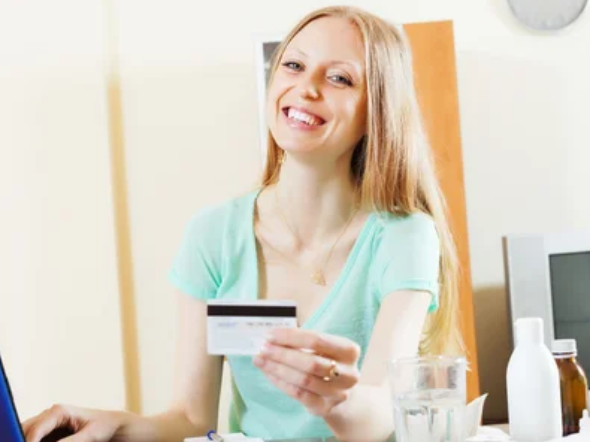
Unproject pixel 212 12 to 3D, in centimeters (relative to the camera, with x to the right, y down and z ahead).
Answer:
(-27, -68, 360)

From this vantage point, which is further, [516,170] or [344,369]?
[516,170]

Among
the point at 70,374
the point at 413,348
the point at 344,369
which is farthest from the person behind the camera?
the point at 70,374

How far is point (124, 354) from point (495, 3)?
1656mm

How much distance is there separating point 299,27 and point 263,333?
0.87 m

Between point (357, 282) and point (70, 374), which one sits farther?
point (70, 374)

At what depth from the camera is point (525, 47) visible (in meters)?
3.54

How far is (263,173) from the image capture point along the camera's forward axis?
6.57 ft

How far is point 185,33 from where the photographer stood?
359cm

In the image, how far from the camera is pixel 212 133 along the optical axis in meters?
3.57

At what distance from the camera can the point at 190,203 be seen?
140 inches

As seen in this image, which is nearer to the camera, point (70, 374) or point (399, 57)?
point (399, 57)

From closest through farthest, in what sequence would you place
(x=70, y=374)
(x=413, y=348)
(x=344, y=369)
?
(x=344, y=369)
(x=413, y=348)
(x=70, y=374)

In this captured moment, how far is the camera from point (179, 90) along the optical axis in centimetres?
358

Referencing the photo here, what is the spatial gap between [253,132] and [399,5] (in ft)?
2.07

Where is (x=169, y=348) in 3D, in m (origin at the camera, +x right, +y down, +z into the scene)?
(-0.41, 0.42, 3.56)

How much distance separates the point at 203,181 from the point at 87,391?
77 cm

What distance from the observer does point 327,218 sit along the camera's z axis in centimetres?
185

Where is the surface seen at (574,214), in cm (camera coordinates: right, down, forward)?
(90, -2, 355)

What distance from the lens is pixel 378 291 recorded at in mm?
1764

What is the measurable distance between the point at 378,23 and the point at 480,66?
176 cm

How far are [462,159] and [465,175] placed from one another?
0.93 feet

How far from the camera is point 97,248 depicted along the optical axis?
3.47m
